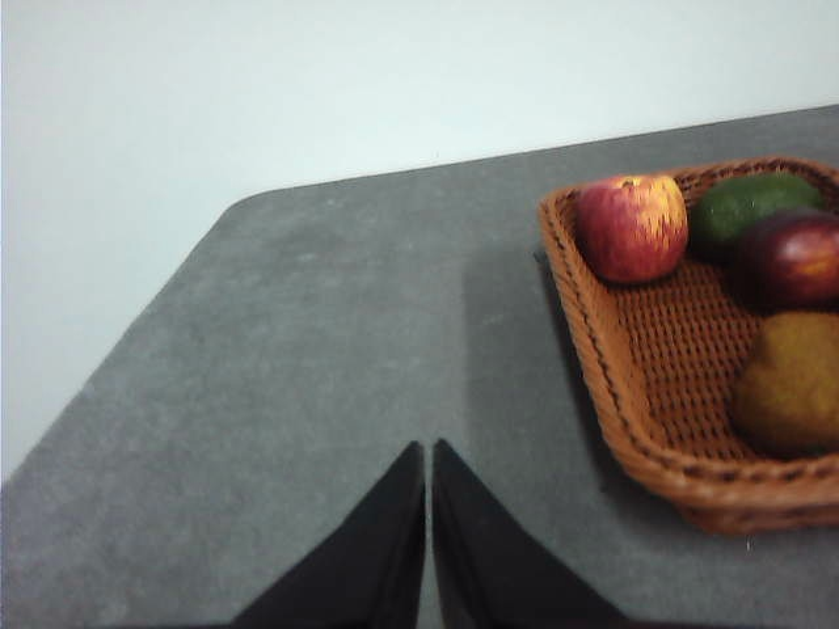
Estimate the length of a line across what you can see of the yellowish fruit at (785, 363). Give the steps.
Actual size: about 6.4 cm
Opposite edges: (785, 312), (785, 454)
Size in the image = 454 - 312 = 142 px
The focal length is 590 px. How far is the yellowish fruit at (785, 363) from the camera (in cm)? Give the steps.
Distance from the camera = focal length * actual size / size in the image = 590 * 6.4 / 142 = 26.6 cm
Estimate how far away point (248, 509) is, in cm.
30.7
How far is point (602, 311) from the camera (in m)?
0.34
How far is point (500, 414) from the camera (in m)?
0.34
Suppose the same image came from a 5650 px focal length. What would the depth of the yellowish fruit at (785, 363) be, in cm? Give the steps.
Distance from the camera = focal length * actual size / size in the image = 5650 * 6.4 / 142 = 254.6 cm
